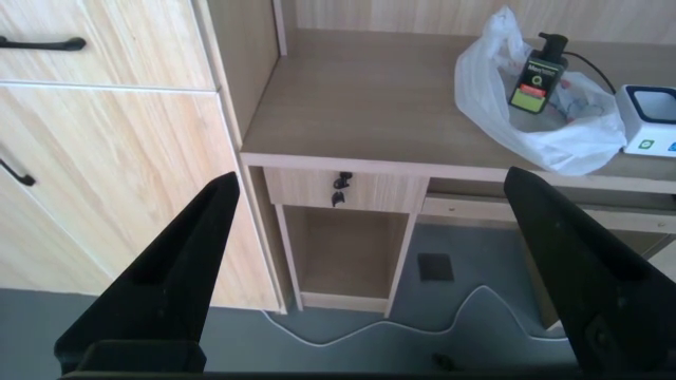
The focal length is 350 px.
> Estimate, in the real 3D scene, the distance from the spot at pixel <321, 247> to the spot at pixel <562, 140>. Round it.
0.70 metres
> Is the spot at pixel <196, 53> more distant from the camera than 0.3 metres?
yes
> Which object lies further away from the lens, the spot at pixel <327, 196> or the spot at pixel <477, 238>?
the spot at pixel <477, 238>
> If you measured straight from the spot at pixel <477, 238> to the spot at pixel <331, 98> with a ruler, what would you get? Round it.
0.79 metres
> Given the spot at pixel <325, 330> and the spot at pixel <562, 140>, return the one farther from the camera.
the spot at pixel <325, 330>
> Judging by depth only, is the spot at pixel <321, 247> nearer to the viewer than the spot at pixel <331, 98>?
no
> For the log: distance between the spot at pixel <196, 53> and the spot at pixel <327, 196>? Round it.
0.30 metres
